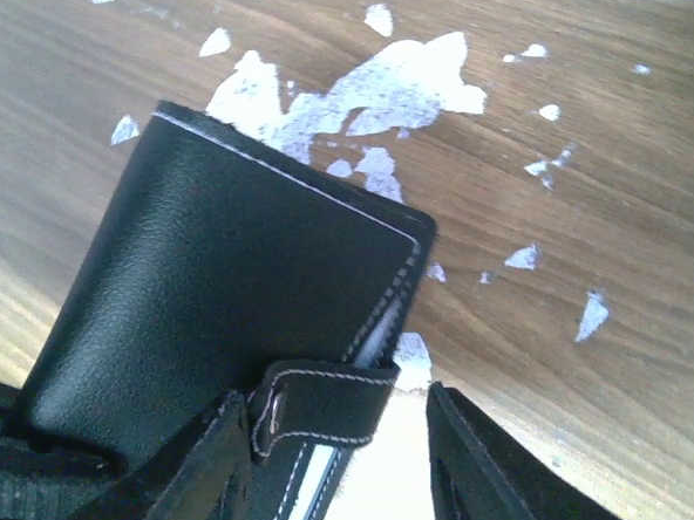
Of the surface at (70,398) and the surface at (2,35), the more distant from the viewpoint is the surface at (2,35).
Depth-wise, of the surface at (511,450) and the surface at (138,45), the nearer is the surface at (511,450).
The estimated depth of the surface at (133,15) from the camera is 16 centimeters.
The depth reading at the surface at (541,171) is 13 centimeters.
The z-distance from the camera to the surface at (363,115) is 14 centimeters.
